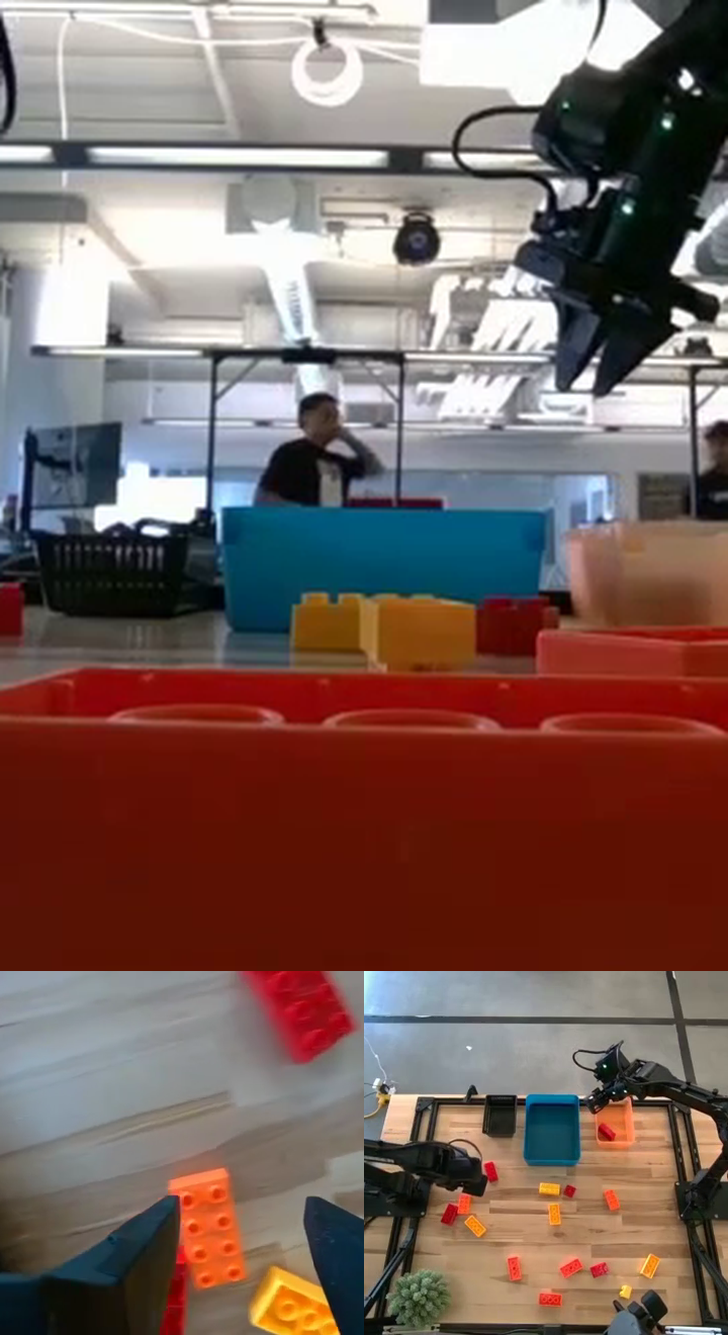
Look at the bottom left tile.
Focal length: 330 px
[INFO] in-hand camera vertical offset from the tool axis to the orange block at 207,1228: 5 centimetres down.
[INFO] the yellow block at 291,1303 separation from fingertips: 12 centimetres.
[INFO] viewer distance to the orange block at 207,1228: 18 centimetres.
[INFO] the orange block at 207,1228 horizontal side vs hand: Left.
